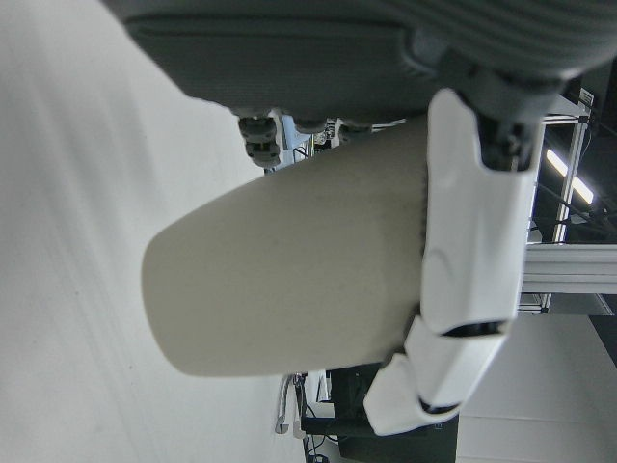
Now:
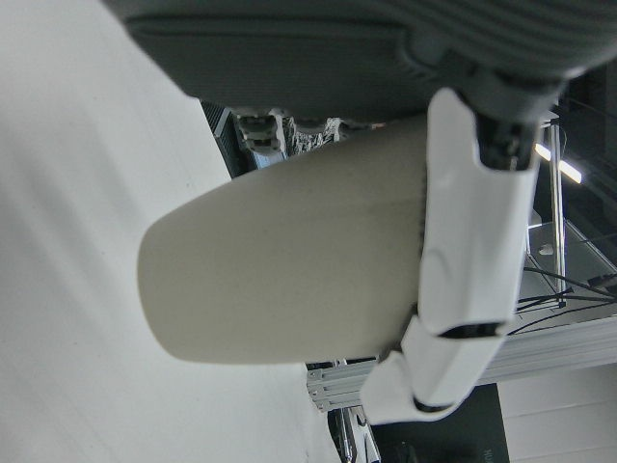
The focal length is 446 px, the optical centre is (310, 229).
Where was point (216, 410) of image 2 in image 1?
[141, 129]
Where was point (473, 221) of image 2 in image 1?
moved
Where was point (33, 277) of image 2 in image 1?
out of view
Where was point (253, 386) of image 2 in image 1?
[195, 162]
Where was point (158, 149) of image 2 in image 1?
out of view
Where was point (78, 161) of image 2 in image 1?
out of view
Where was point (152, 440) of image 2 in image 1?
[44, 57]
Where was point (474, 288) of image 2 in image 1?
moved
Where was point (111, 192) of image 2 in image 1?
out of view
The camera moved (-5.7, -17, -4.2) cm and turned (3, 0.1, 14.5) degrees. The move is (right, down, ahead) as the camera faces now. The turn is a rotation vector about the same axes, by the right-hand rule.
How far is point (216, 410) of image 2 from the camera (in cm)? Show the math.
In image 1: (141, 129)
Lens distortion: small
With the camera's turn undone = (141, 129) rotated by (-3, -0.1, -14.5) degrees = (125, 198)
Disparity in y = 198 - 410 = -212 px
Pixels from centre = 198 - 229 = -31 px
Depth = (focal length * move down - pixels from centre * move ahead) / disparity = (446 * (-17) - (-31) * (-4.2)) / (-212) = (-7582 - 130.2) / (-212) = -7712.2 / (-212) = 36.4 cm
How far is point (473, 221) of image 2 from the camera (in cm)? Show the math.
In image 1: it moved, so can't triangulate
Depth by eye ≈ 7.9 cm
